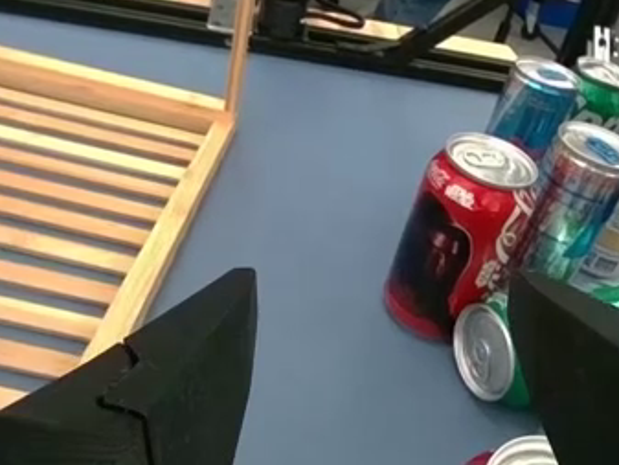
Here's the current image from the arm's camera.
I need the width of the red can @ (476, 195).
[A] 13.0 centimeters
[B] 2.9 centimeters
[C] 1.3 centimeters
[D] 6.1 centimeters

D

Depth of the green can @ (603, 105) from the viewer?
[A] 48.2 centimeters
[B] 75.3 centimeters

A

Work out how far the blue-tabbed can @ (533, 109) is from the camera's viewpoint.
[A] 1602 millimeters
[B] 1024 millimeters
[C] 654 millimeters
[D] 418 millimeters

D

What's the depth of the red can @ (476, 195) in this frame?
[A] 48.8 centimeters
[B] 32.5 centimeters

B

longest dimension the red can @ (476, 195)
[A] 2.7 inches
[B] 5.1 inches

B

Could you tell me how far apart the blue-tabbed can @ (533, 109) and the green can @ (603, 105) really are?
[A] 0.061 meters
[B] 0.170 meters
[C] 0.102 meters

C

